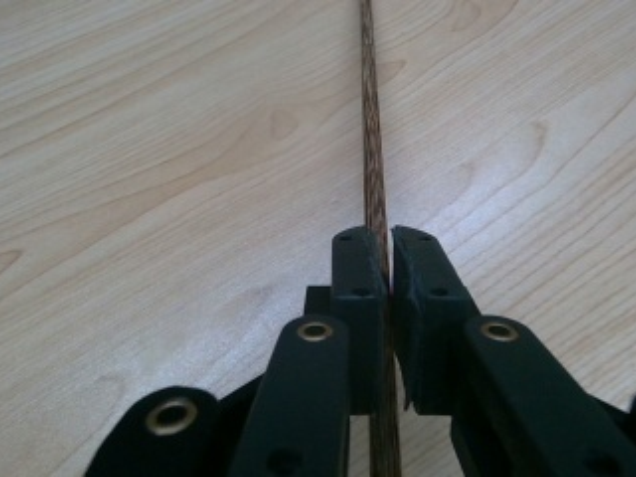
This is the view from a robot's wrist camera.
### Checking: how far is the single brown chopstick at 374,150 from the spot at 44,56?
16.4 centimetres

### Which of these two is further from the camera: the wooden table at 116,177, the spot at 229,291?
The wooden table at 116,177

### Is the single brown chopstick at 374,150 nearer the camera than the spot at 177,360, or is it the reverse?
The spot at 177,360

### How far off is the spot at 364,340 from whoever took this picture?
7.9 centimetres

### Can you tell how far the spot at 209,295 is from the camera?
14.1 centimetres

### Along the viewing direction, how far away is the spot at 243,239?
14.9 centimetres

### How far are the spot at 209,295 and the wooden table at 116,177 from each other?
6.4 centimetres

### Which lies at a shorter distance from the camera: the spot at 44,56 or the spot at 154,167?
The spot at 154,167

